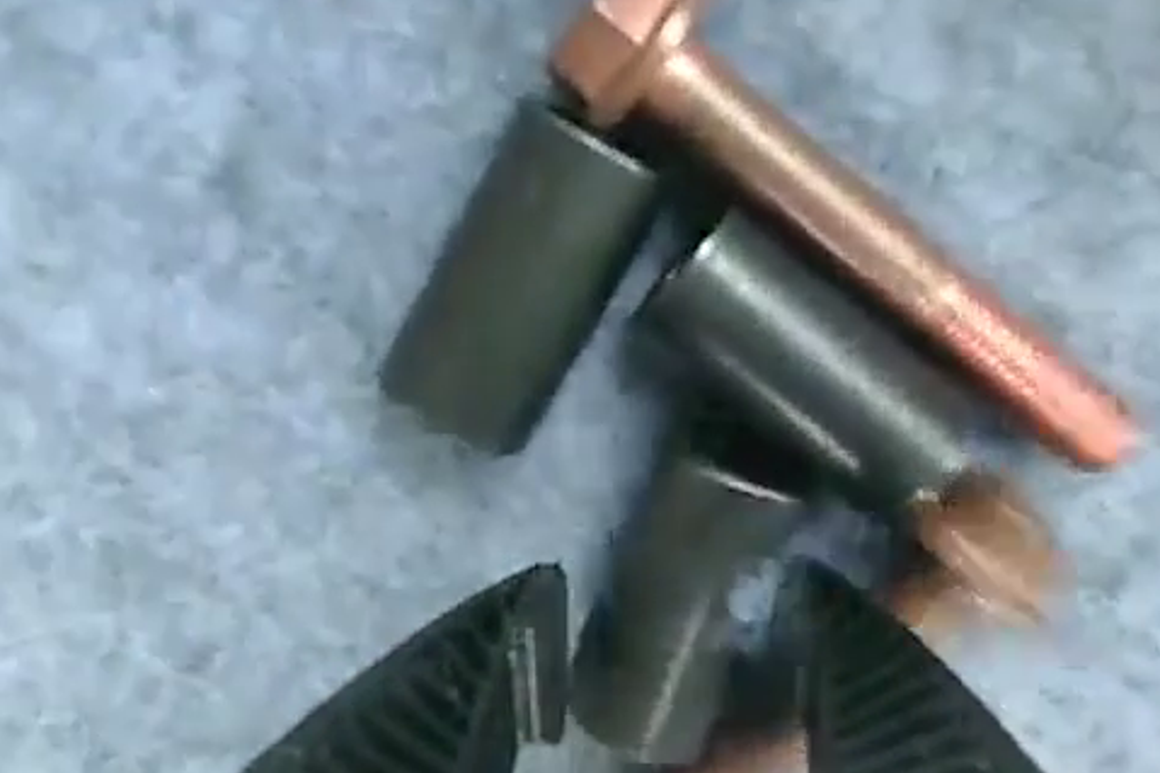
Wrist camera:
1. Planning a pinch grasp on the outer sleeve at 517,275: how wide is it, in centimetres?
1.7 centimetres
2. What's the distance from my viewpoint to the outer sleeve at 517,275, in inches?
4.3 inches
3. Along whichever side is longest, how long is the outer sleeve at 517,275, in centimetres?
3.4 centimetres
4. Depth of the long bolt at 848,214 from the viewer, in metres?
0.111 metres
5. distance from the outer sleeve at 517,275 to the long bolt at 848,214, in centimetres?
3.4 centimetres
